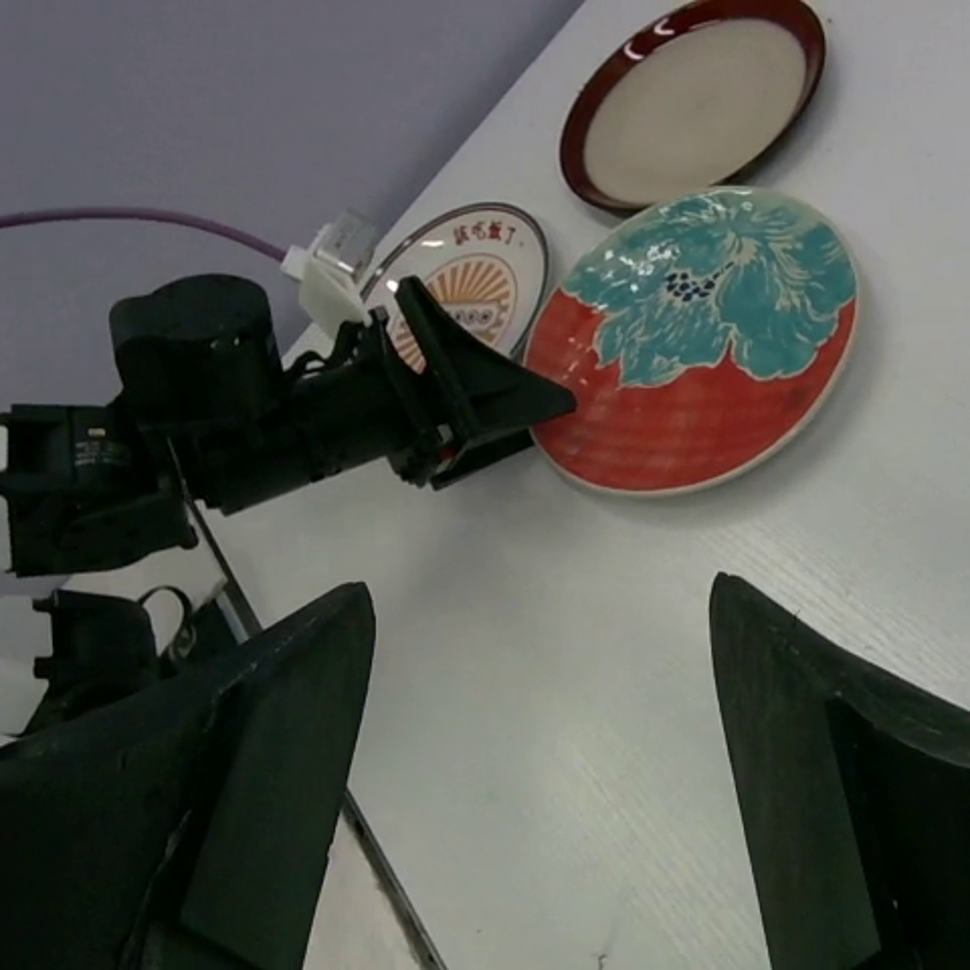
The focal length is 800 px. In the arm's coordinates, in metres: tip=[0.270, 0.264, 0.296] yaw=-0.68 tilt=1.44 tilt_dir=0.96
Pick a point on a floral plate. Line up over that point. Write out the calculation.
Floral plate: at (698, 334)
Going straight down, the gripper lands at: (855, 813)
Gap right in the image ≈ -0.037 m
Gap up in the image ≈ 0.275 m
Image right, in the arm's axes = (cos(yaw), sin(yaw)) = (cos(-0.68), sin(-0.68)) = (0.778, -0.629)
Image up, in the arm's axes = (-sin(yaw), cos(yaw)) = (0.629, 0.778)
Move = gap right * image right + gap up * image up = -0.037 * (0.778, -0.629) + 0.275 * (0.629, 0.778) = (0.144, 0.237) m
New position = tip + move = (0.270, 0.264) + (0.144, 0.237) = (0.414, 0.501) m
Length of the move = sqrt(0.144^2 + 0.237^2) = 0.277 m
Already lined up (within 0.02 m)? 0.277 >= 0.02, so no
